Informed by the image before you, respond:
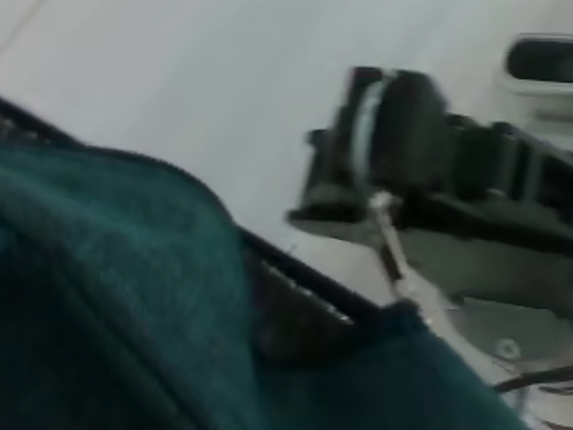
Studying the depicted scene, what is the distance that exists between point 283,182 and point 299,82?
16.3 cm

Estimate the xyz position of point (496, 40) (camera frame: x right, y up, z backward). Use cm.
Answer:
(28.9, 24.2, -143.0)

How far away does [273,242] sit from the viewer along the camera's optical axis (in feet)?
3.90

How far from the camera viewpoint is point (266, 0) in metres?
0.82

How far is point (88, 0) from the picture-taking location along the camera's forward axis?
65.4 cm

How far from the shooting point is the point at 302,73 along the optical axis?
0.96 metres

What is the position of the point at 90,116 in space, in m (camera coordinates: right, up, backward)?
(-0.135, 0.069, -0.741)

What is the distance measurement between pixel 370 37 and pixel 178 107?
0.926ft

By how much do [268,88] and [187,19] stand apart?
0.19 m

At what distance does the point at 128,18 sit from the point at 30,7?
91 millimetres

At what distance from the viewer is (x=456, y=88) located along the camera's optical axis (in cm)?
142.7

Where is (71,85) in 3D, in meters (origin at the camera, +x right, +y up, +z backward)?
(-0.140, 0.085, -0.699)

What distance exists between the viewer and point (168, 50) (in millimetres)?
761

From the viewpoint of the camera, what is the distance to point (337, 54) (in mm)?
998

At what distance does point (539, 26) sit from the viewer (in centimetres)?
158.8

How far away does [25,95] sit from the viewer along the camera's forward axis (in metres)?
0.66
